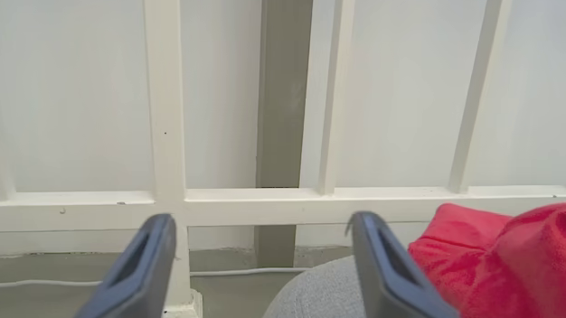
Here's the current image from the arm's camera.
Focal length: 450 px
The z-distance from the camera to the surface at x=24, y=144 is 73 cm.
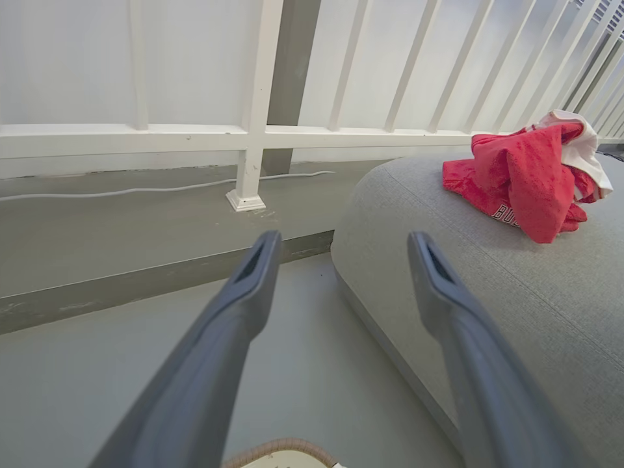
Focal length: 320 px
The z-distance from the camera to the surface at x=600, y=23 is 108 cm.
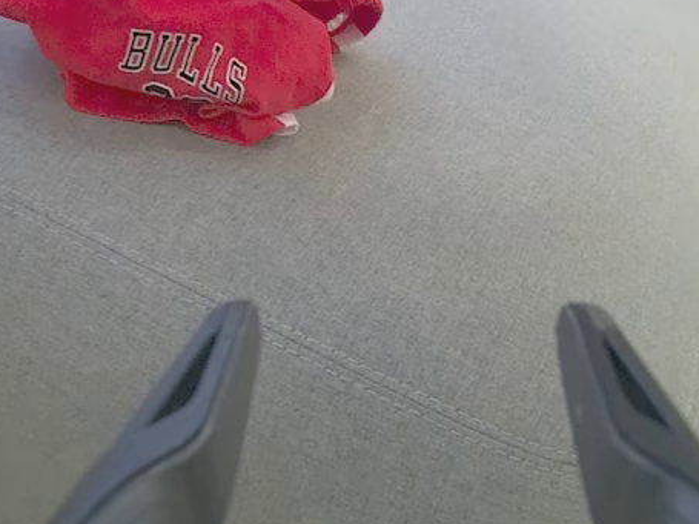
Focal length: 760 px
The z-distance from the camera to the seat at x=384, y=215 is 37 cm.
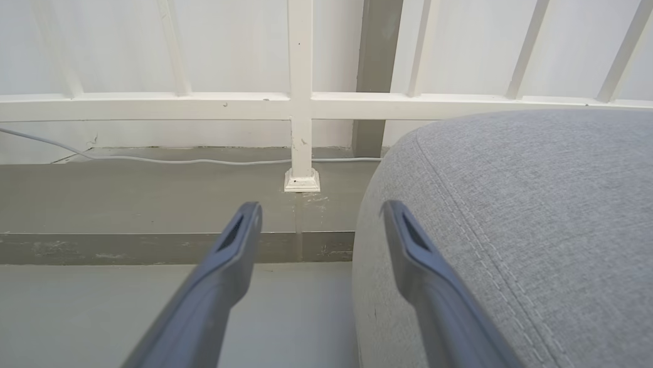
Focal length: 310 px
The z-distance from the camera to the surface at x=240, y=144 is 83 cm.
